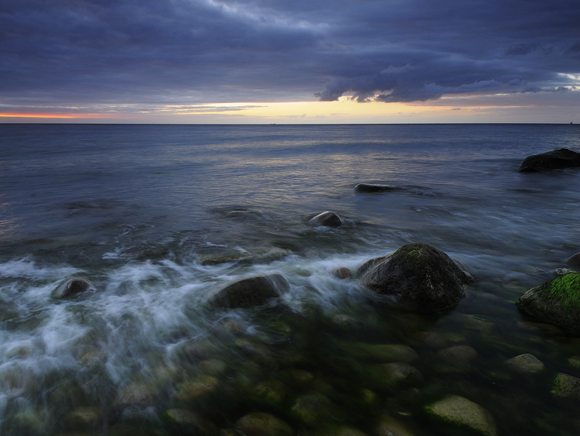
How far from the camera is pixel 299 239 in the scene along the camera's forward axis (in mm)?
8250

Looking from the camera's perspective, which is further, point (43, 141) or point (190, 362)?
point (43, 141)

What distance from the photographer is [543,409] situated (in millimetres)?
3302

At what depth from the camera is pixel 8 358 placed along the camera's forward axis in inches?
159

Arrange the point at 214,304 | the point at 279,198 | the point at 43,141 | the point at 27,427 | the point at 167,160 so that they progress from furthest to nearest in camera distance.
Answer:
the point at 43,141
the point at 167,160
the point at 279,198
the point at 214,304
the point at 27,427

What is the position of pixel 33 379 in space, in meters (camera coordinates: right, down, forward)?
(-2.62, 1.64, 3.75)

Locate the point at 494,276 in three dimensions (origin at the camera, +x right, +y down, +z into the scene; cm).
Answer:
(346, 99, 621)

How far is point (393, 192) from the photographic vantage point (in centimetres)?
1401

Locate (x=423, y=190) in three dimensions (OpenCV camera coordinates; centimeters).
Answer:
(535, -110, 1472)

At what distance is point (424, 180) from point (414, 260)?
44.2 feet

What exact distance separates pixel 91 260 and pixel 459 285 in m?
6.42

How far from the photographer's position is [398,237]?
337 inches

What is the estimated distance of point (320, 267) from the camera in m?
6.67

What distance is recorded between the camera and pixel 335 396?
348 cm

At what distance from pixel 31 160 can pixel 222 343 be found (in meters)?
27.6

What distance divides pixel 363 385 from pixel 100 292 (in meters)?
4.13

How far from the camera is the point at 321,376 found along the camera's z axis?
12.3 feet

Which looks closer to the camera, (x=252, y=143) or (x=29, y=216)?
(x=29, y=216)

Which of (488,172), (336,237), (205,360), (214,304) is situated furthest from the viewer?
(488,172)

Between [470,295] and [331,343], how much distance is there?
8.18 ft

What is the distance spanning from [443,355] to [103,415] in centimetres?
347

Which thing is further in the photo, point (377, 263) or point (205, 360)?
point (377, 263)

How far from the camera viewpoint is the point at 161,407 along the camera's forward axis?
3.35m
